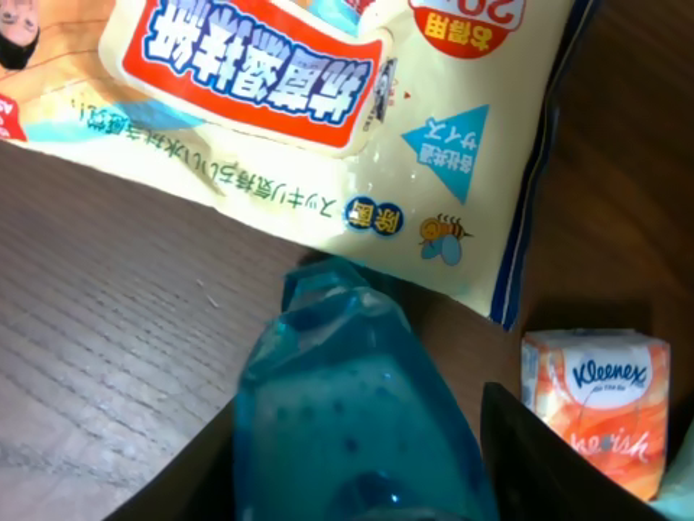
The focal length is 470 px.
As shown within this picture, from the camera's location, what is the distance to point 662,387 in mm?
178

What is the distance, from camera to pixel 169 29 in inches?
6.05

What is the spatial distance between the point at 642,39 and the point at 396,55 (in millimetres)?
126

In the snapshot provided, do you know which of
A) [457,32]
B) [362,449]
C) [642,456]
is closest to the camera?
[362,449]

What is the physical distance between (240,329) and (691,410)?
0.20 m

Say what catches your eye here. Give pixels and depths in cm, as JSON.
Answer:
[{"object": "teal pouch", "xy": [334, 361], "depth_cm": 8.2}]

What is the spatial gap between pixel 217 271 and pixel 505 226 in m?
0.11

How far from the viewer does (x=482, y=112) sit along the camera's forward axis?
15.1cm

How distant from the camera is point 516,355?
0.659ft

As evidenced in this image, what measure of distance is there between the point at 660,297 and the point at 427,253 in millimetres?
123

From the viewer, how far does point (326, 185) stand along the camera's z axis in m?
0.16

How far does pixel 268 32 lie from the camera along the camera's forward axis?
159 millimetres

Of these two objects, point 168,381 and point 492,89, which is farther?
point 168,381

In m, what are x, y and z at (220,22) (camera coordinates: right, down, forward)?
(-0.042, -0.079, 0.156)

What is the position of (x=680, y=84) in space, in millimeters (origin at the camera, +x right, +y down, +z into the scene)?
(148, -78, 201)

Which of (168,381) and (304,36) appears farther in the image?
(168,381)

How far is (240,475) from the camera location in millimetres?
77

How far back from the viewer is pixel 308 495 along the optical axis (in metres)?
0.07
